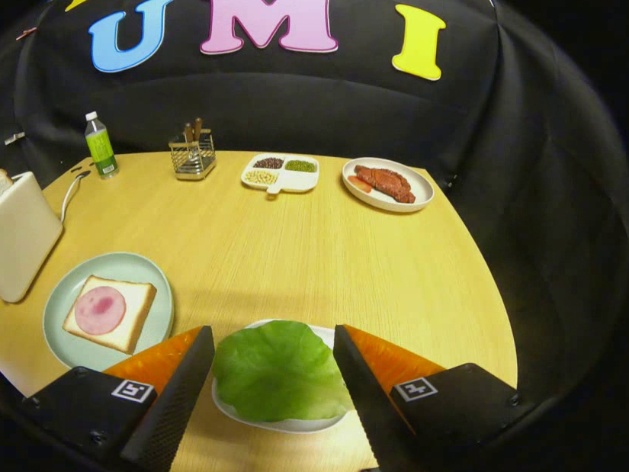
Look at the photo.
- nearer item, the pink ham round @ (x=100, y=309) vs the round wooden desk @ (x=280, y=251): the pink ham round
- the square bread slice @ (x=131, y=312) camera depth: 8.5 inches
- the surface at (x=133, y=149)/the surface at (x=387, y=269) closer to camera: the surface at (x=387, y=269)
